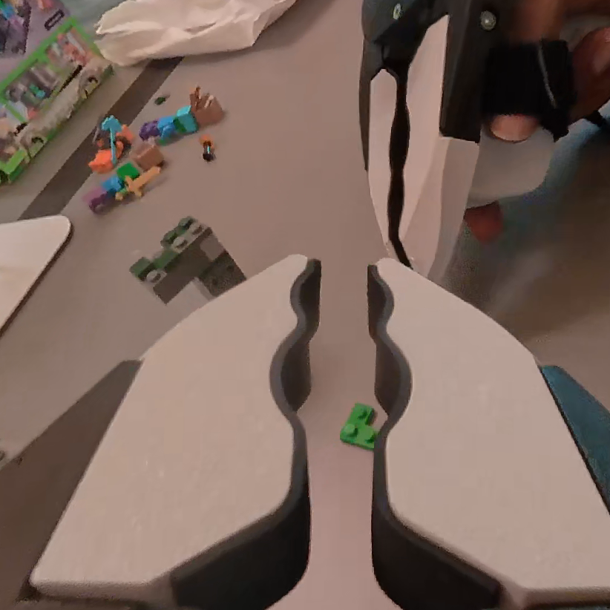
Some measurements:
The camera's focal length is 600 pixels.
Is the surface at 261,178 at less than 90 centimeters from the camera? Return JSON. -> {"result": true}
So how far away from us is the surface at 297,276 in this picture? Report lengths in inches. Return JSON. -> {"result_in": 4.6}
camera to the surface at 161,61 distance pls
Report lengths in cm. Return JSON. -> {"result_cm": 59.9}
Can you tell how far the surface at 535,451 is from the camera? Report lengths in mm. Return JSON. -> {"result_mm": 77}
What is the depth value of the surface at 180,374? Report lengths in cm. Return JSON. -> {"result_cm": 9.3}
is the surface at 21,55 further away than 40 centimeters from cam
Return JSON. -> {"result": true}
